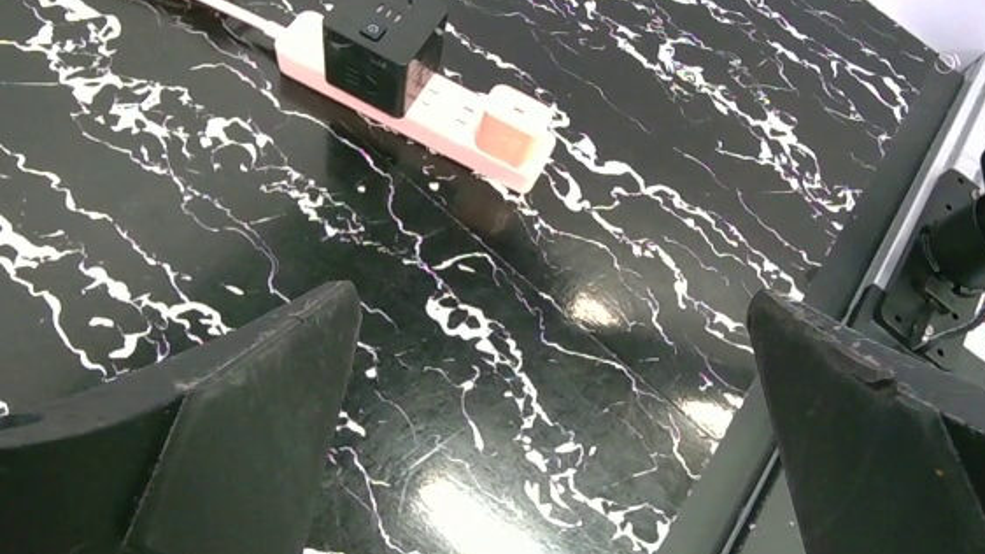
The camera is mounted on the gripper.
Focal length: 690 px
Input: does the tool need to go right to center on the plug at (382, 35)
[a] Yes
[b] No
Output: [b] No
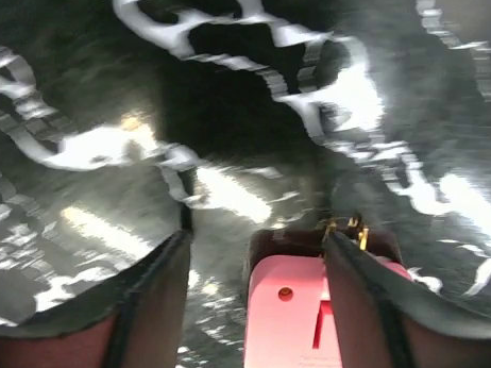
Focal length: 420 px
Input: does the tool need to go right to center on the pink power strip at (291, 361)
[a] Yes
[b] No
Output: [a] Yes
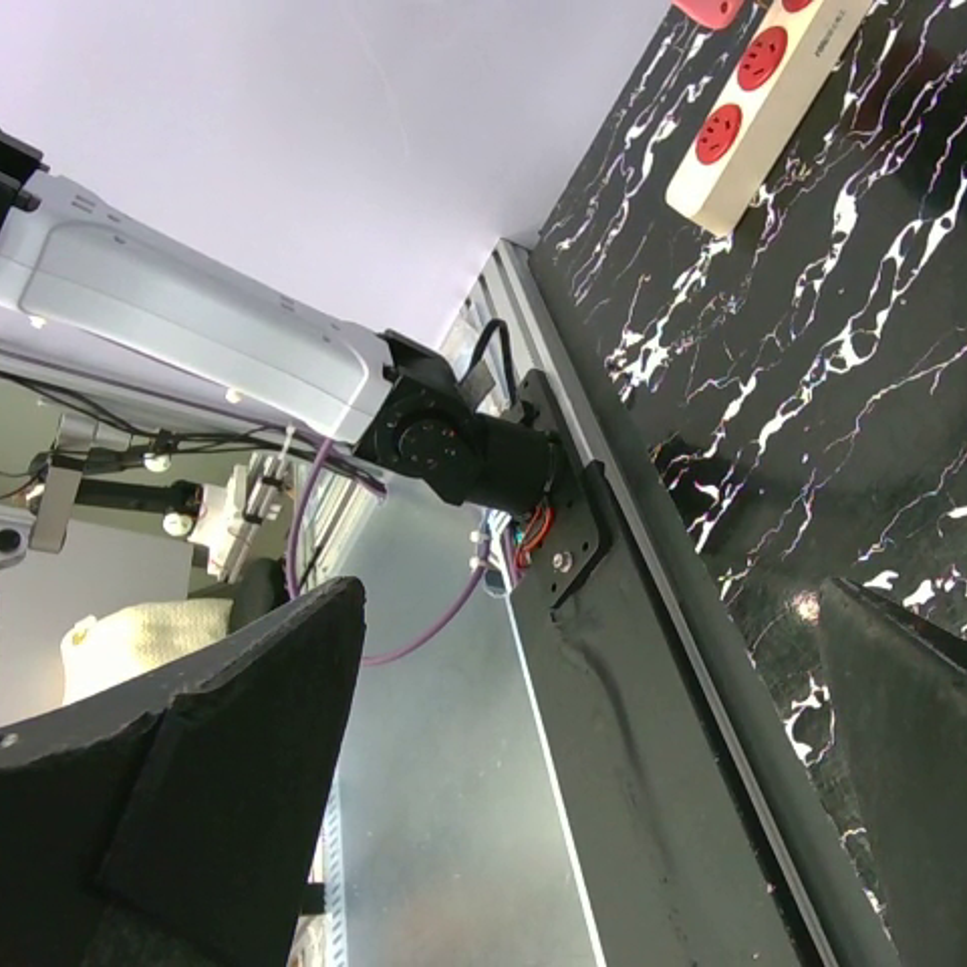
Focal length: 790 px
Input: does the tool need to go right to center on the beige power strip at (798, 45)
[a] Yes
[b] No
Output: [a] Yes
